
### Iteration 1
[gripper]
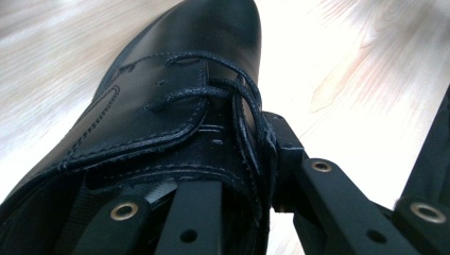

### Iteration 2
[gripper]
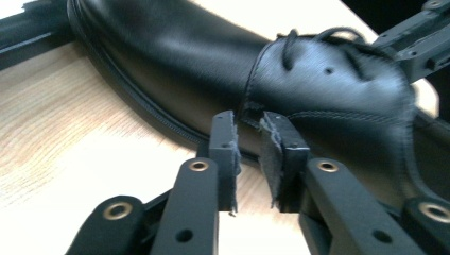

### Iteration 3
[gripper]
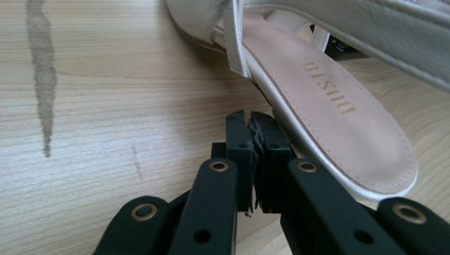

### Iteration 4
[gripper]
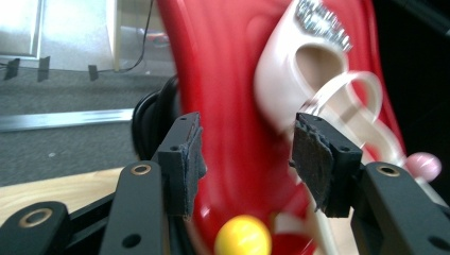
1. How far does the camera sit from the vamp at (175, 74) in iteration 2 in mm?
130 mm.
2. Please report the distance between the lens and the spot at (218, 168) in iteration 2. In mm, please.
78 mm.
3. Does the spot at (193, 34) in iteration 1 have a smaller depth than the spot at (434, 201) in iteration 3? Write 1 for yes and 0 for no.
1
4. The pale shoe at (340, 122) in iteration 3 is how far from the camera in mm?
101 mm.
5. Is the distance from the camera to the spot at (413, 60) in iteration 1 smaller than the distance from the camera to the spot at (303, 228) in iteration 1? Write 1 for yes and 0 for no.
0
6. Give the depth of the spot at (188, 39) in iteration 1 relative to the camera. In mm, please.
116 mm.
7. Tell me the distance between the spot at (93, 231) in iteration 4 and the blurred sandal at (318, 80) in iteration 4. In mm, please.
255 mm.
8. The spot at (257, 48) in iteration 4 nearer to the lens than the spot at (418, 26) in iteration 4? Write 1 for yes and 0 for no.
1
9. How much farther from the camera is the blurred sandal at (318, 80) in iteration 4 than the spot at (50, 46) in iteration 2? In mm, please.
108 mm.
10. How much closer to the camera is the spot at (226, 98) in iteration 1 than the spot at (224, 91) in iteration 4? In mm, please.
112 mm.
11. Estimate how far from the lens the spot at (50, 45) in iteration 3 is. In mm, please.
113 mm.
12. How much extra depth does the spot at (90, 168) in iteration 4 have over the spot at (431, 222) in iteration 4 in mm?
1022 mm.
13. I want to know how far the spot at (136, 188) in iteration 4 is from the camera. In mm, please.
64 mm.
